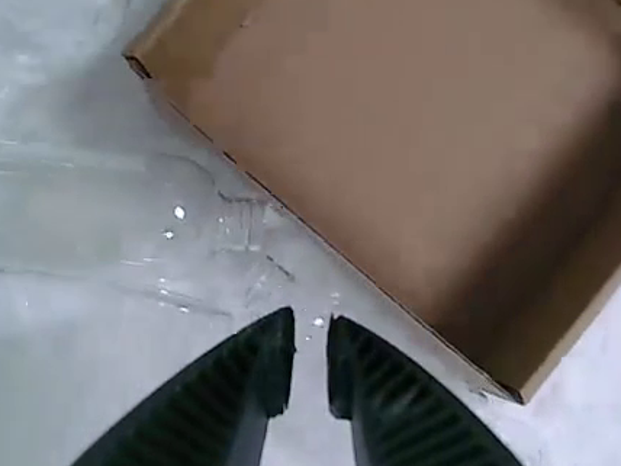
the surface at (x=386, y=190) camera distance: 26.3 cm
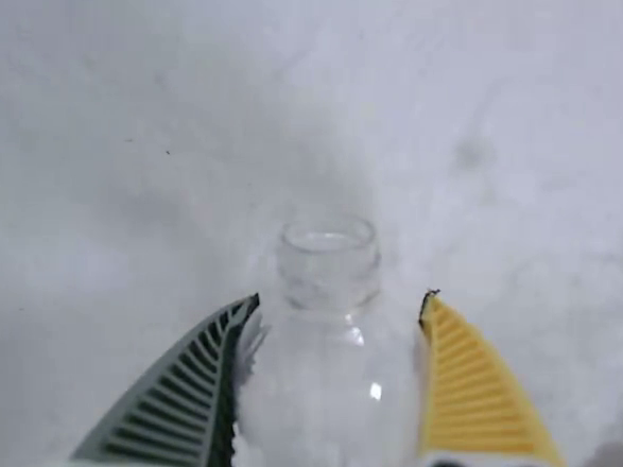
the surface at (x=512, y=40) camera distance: 14.5 cm
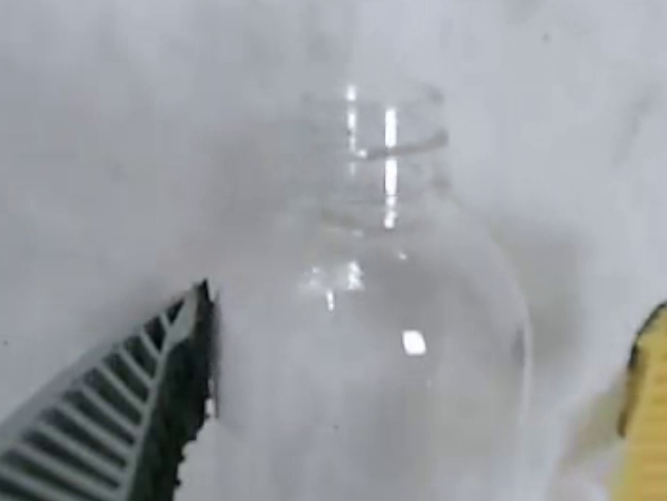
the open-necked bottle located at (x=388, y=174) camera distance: 13.0 cm
